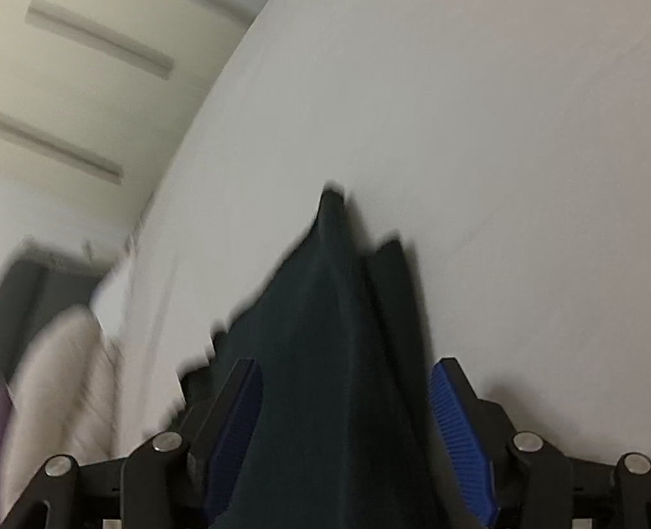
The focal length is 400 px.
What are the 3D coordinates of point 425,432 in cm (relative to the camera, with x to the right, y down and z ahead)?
(4.1, 7.1, 15.1)

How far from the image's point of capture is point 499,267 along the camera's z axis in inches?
5.95

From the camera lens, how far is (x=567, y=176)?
0.132m

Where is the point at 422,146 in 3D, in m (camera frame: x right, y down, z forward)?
(0.056, -0.068, 0.215)

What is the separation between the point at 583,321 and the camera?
11.3 cm

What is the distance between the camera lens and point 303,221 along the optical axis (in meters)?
0.315

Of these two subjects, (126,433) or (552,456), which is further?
(126,433)

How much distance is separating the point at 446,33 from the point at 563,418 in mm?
238

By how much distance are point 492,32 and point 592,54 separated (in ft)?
0.248

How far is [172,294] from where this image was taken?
68.3 centimetres

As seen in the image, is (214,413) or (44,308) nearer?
(214,413)

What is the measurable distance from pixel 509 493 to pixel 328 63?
41.3cm

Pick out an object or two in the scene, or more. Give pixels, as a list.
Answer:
- cream cabinet [87, 88]
- dark basket [16, 371]

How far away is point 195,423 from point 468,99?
20.0cm

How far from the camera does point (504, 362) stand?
13.5 cm

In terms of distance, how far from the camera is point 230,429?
0.288ft

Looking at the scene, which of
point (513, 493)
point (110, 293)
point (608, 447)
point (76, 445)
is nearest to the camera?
point (513, 493)

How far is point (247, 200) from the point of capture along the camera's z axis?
1.522ft
